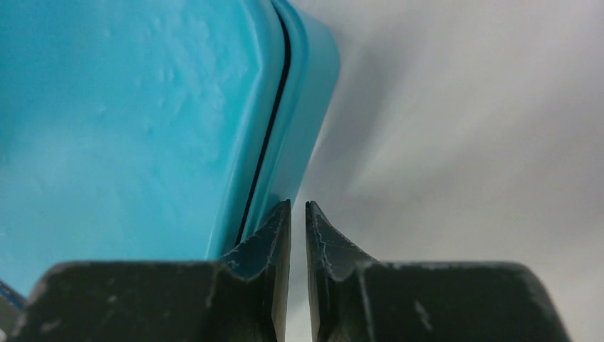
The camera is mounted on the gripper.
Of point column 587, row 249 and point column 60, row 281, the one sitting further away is point column 587, row 249.
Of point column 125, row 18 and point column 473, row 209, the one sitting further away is point column 473, row 209.
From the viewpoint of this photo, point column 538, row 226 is 14.0cm away.
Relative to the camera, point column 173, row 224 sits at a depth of 12.8cm.
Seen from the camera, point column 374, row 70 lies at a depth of 14.4cm.
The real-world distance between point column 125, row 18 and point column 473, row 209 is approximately 17.2cm.
